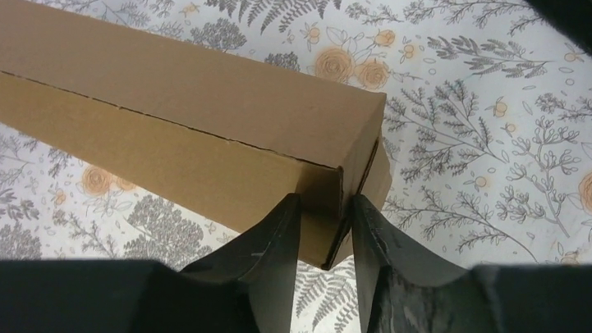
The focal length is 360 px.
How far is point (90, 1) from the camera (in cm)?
43.4
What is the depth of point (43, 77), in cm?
16.3
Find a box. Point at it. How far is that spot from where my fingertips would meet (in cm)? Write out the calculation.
Where the fingertips would meet: pixel (324, 203), depth ~ 14.9 cm
Box: pixel (181, 115), depth ~ 14.5 cm
Ahead = object depth - fingertip depth = 14.5 - 14.9 = -0.4 cm
Right of the fingertips ~ -5.9 cm
Down from the fingertips ~ -3.7 cm
Straight-line distance = sqrt(ahead**2 + right**2 + down**2) = sqrt((-0.4)**2 + (-5.9)**2 + (-3.7)**2) = 7.0 cm
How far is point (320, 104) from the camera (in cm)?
15.1
